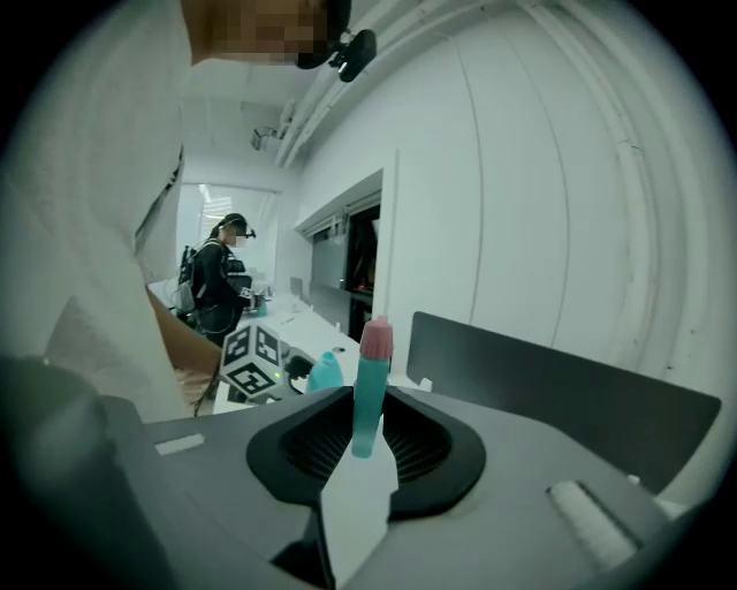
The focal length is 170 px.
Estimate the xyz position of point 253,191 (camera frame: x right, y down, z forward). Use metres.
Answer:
(-1.893, -1.717, 2.300)

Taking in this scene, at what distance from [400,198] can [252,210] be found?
269.9 cm

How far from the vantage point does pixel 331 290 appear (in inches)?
42.30

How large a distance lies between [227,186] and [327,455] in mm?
3480

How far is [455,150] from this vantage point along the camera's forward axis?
57.8 cm

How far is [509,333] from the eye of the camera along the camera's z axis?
0.489m

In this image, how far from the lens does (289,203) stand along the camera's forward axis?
8.652ft

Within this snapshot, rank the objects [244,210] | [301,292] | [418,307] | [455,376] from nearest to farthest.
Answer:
1. [455,376]
2. [418,307]
3. [301,292]
4. [244,210]

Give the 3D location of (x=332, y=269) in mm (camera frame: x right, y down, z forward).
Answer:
(-491, -361, 2269)

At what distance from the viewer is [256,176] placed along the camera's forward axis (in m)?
2.248

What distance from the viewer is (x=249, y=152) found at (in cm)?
206.9

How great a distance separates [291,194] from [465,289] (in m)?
3.178

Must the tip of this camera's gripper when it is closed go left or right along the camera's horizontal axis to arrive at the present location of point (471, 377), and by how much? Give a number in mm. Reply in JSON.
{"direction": "right", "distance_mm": 253}

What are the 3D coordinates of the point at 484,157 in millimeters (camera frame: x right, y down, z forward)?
(445, -537, 491)

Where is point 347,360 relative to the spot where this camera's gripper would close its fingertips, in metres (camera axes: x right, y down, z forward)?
(-0.082, 0.207, 0.572)

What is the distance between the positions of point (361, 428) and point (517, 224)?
27.05 inches

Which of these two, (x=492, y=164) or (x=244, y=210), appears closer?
(x=492, y=164)

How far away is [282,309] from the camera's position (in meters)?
1.394

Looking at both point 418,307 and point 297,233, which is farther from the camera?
point 297,233

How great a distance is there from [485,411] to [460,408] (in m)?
0.012

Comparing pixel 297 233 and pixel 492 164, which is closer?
pixel 492 164

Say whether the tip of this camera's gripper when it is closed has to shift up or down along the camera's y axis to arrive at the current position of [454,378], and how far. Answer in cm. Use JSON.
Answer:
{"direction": "down", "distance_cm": 16.0}

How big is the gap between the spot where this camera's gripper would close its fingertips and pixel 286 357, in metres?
0.249

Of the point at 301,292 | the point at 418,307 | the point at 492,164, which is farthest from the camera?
the point at 301,292

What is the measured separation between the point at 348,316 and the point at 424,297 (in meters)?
0.391

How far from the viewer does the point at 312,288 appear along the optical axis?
4.595 feet

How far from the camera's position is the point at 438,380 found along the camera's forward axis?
17.30 inches
